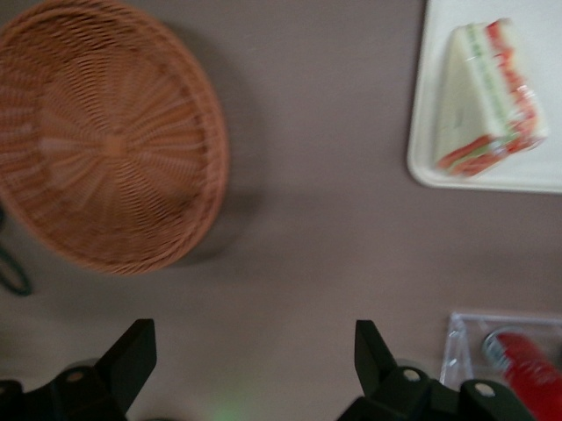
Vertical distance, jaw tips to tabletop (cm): 24.9
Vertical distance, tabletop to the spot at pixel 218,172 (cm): 4.8
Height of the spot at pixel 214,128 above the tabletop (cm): 4.9
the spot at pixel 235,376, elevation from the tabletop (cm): 0.0
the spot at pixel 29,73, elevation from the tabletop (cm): 2.2
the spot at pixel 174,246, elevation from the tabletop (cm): 5.0
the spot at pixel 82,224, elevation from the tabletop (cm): 1.5
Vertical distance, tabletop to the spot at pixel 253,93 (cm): 0.0
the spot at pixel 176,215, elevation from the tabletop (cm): 1.7
